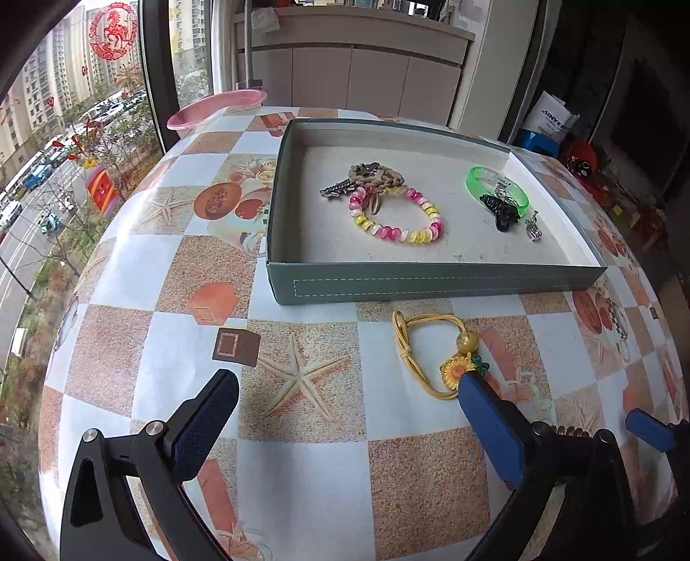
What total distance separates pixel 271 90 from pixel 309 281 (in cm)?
143.9

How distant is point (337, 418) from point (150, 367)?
0.346 feet

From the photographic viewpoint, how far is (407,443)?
113 mm

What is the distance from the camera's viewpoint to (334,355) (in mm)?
136

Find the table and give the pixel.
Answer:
[302,475]

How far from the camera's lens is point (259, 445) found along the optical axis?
10.5 centimetres

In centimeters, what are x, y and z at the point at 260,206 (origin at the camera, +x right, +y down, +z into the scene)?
(-7.0, -7.1, 19.6)

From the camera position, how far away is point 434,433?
0.383 ft

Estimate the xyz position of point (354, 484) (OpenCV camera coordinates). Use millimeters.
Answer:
(3, 87, 100)

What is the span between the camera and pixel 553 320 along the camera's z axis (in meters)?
0.16

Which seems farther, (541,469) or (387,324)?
(387,324)

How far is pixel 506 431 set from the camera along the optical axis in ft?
0.21

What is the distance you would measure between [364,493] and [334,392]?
5.3 cm

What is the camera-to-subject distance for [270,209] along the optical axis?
144 mm

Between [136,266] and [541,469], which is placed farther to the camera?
[136,266]

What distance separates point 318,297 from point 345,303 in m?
0.02

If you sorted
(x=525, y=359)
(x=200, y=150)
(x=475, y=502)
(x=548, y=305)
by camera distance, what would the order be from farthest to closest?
(x=200, y=150)
(x=548, y=305)
(x=525, y=359)
(x=475, y=502)

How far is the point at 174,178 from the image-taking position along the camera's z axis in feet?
0.67

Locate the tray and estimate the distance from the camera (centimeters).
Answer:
[431,285], 14.7 centimeters
